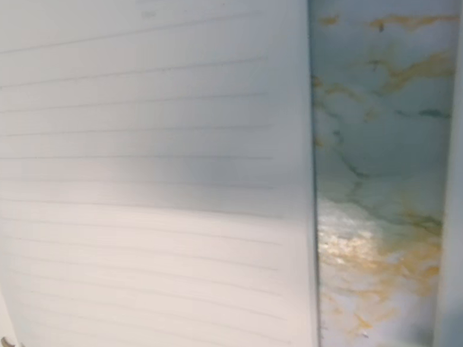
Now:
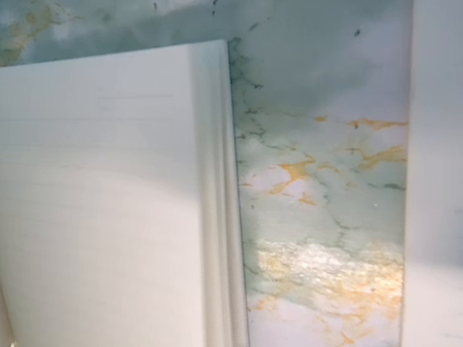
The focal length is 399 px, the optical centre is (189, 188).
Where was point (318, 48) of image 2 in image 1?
out of view
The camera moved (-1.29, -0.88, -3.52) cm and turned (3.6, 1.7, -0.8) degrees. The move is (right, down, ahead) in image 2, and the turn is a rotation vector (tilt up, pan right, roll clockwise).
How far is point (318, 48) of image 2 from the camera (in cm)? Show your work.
Match in image 1: out of view, so can't triangulate
Depth by eye ≈ 12.6 cm
